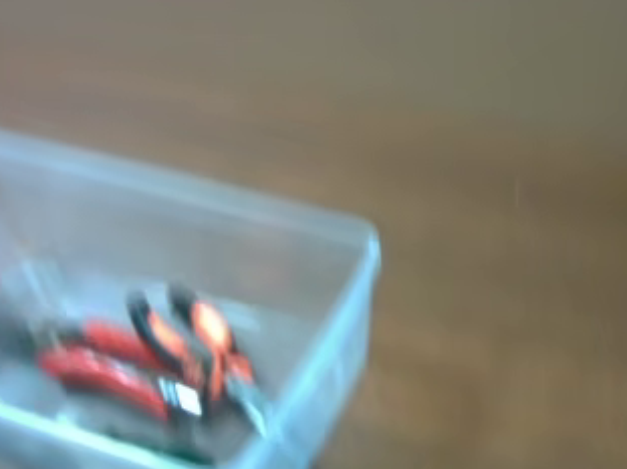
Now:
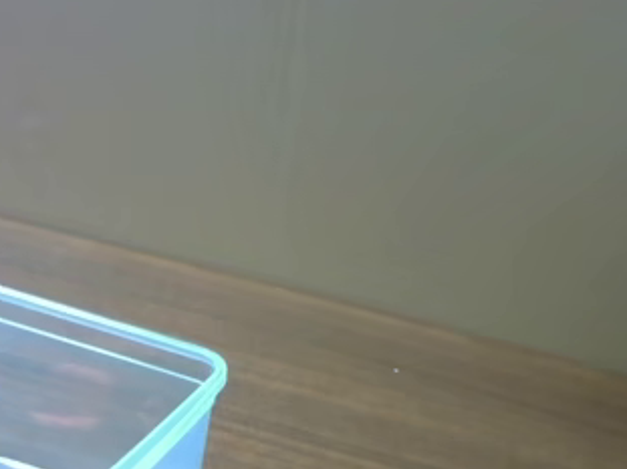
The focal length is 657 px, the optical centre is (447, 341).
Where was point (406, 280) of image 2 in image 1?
[521, 94]
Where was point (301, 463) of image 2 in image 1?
[440, 292]
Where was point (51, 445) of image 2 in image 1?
[255, 295]
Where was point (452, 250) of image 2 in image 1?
[566, 60]
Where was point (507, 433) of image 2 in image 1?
[616, 250]
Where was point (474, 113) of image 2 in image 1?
out of view
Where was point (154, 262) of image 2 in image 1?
[289, 97]
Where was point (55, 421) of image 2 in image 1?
[255, 279]
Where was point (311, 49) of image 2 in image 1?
out of view
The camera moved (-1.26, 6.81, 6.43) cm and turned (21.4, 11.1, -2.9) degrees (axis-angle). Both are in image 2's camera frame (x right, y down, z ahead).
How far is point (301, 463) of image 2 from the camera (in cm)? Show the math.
Match in image 1: (440, 292)
Lens distortion: small
Without the rotation = (440, 292) rotated by (-21.4, -11.1, 2.9) degrees = (302, 542)
Parallax in y = 542 - 463 = 79 px
Pixels from centre = 542 - 341 = 201 px
Depth = (focal length * move down - pixels from centre * move ahead) / parallax = (657 * 6.81 - 201 * 6.43) / 79 = (4474.17 - 1292.43) / 79 = 3181.74 / 79 = 40.3 cm
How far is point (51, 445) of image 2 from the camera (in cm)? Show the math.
Match in image 1: (255, 295)
Lens distortion: small
Without the rotation = (255, 295) rotated by (-21.4, -11.1, 2.9) degrees = (89, 539)
Parallax in y = 539 - 445 = 94 px
Pixels from centre = 539 - 341 = 198 px
Depth = (focal length * move down - pixels from centre * move ahead) / parallax = (657 * 6.81 - 198 * 6.43) / 94 = (4474.17 - 1273.14) / 94 = 3201.03 / 94 = 34.1 cm
